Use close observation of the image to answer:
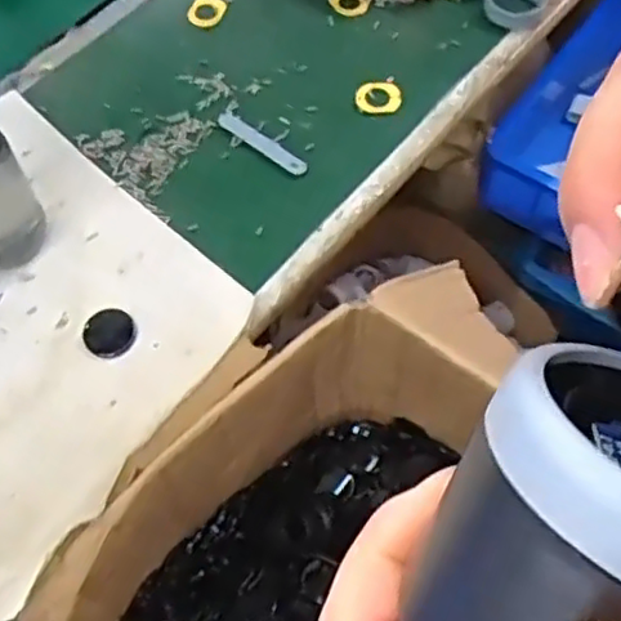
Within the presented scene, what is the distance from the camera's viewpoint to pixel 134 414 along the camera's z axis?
1.889 feet

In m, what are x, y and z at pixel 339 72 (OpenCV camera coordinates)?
(0.026, -0.214, 0.727)

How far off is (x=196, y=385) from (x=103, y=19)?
0.413 meters

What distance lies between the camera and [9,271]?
0.637m

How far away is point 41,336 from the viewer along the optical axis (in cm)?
60.6

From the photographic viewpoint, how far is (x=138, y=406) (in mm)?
578

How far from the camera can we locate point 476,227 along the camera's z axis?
1169 mm

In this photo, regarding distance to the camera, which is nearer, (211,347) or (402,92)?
(211,347)

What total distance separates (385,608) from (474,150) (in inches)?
38.67

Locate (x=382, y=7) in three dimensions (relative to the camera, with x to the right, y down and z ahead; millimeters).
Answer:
(70, -297, 789)

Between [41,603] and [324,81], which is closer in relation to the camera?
[41,603]

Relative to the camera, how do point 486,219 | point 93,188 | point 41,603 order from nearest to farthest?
point 41,603 → point 93,188 → point 486,219

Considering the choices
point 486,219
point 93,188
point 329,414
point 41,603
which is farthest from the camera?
point 486,219

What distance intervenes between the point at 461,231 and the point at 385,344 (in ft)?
1.832

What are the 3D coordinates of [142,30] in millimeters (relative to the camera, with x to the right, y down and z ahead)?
(-162, -270, 781)

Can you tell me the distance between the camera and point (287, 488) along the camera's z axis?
0.772 metres

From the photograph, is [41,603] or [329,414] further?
[329,414]

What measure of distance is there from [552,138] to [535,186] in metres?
0.198

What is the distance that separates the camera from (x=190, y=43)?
2.501 ft

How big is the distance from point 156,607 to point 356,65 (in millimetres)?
507

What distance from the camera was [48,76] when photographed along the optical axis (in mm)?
735

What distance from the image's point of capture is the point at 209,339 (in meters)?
0.598

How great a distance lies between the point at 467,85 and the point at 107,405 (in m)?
0.426
